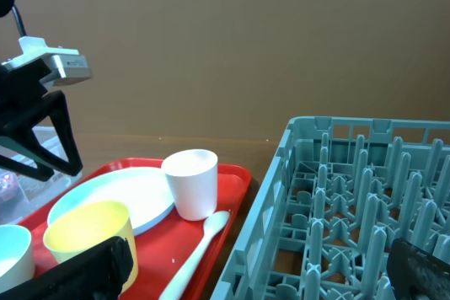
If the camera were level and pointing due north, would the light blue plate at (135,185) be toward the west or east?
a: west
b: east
a
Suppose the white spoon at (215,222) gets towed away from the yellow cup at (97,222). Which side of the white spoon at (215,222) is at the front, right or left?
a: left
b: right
b
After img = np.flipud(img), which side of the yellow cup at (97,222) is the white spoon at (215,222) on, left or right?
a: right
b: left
a
